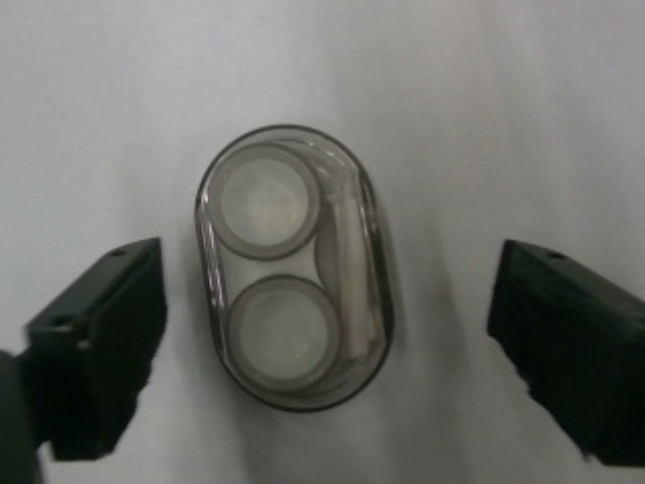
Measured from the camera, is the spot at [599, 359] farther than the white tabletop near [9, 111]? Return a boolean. false
